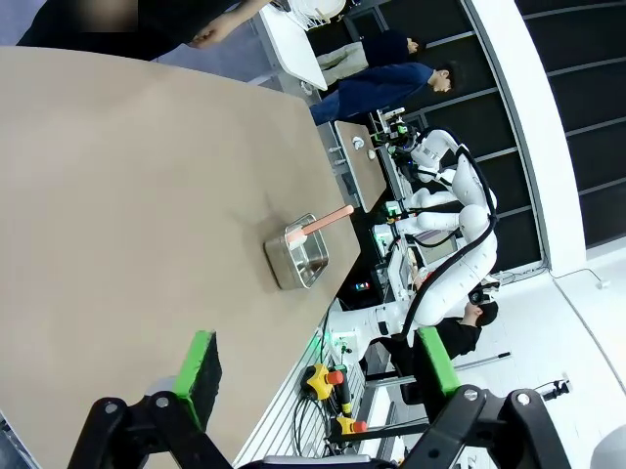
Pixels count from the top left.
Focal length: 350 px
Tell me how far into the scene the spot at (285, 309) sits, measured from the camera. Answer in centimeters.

67.8 centimeters

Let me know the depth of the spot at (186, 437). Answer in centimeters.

7.9 centimeters

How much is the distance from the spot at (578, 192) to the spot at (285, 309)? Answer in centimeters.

443.5 centimeters

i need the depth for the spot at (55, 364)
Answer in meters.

0.253 meters

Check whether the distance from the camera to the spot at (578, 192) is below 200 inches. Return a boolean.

true

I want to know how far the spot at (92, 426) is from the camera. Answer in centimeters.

7.7 centimeters

